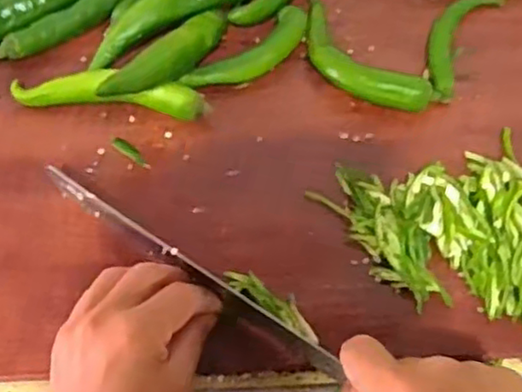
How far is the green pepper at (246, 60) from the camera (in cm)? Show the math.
Edge pixels: (195, 89), (307, 13)
Actual span ≈ 9.2 cm
Span in pixels = √((307 - 195)² + (89 - 13)²) = 135 px
Focal length ≈ 650 px
Distance = focal length · actual span / span in pixels = 650 · 9.2 / 135 = 44.3 cm
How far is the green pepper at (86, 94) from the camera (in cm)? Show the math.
Edge pixels: (12, 83), (205, 100)
Actual span ≈ 13.2 cm
Span in pixels = √((205 - 12)² + (100 - 83)²) = 194 px
Distance = focal length · actual span / span in pixels = 650 · 13.2 / 194 = 44.2 cm
